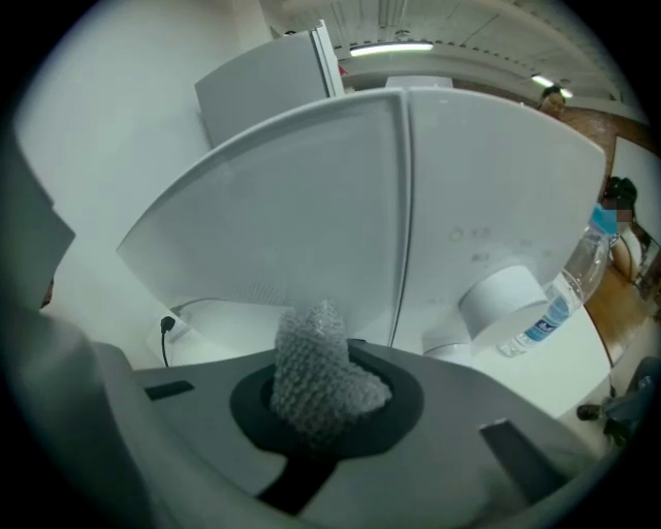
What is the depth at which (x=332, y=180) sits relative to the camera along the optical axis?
6.7 cm

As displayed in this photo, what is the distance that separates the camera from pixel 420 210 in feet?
0.229

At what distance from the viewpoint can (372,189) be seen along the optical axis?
67mm

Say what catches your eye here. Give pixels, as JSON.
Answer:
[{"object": "microwave", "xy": [309, 206]}, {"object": "grey cloth", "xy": [307, 347]}]

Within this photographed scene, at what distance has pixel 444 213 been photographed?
6.9 cm

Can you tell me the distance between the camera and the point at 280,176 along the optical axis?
0.067 meters

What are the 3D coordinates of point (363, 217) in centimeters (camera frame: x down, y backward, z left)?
(-2.2, -7.5, -1.5)

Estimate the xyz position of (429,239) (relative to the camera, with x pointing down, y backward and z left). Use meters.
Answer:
(-0.013, -0.077, -0.053)

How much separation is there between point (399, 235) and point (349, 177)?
0.127ft

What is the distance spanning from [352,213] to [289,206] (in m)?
0.032

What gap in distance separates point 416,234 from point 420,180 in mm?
28

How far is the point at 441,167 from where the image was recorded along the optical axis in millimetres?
57

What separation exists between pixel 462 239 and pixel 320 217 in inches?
3.21

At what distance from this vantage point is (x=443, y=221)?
0.071m

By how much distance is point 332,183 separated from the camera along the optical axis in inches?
2.65
